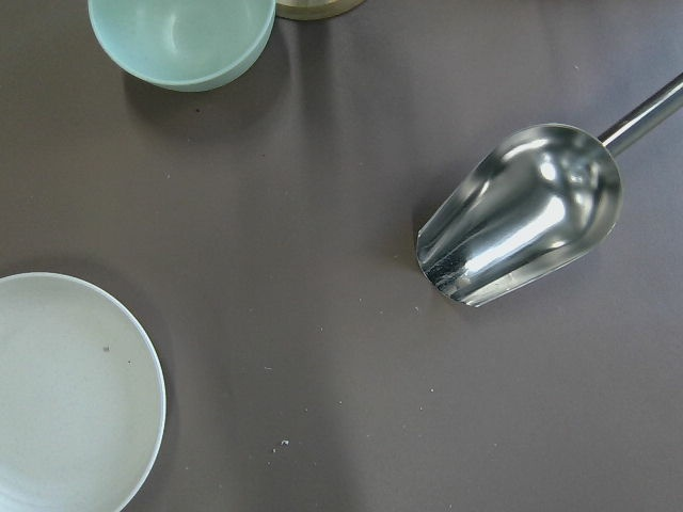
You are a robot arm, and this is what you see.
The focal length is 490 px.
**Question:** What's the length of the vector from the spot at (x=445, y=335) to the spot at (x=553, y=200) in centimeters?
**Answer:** 12.6

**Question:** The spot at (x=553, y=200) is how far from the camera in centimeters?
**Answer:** 35.3

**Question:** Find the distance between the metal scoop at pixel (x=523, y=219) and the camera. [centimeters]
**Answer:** 35.7

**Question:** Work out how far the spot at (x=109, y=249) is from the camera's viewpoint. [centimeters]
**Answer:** 39.4

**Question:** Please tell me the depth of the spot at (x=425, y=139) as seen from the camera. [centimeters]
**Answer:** 38.6

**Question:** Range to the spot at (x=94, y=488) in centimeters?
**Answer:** 37.4

